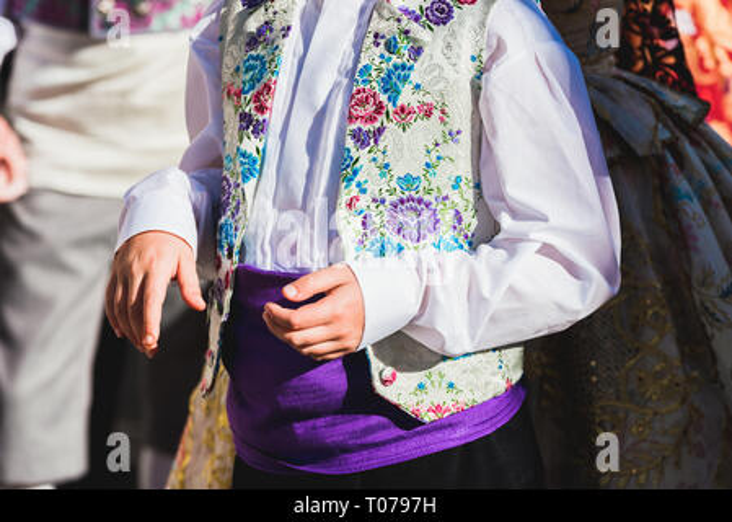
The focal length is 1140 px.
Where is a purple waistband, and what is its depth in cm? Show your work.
Pixel: (325, 400)
Edges: (224, 358), (475, 439)
Span in the image = sqrt((475 - 224)^2 + (439 - 358)^2) = 264 px
Actual span ≈ 26.8 cm
Distance from the camera = focal length * actual span / span in the image = 1140 * 26.8 / 264 = 115.7 cm
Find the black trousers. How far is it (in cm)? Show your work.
Pixel: (432, 470)
Edges: (233, 486), (537, 454)
Span in the image = sqrt((537 - 233)^2 + (486 - 454)^2) = 306 px
Actual span ≈ 31.8 cm
Distance from the camera = focal length * actual span / span in the image = 1140 * 31.8 / 306 = 118.5 cm
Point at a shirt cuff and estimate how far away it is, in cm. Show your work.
Pixel: (387, 296)
Edges: (383, 338), (388, 258)
Span in the image = sqrt((388 - 383)^2 + (338 - 258)^2) = 80 px
Actual span ≈ 7.6 cm
Distance from the camera = focal length * actual span / span in the image = 1140 * 7.6 / 80 = 108.3 cm
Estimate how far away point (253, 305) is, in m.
1.160
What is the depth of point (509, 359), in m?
1.197
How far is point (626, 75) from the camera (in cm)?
130.8
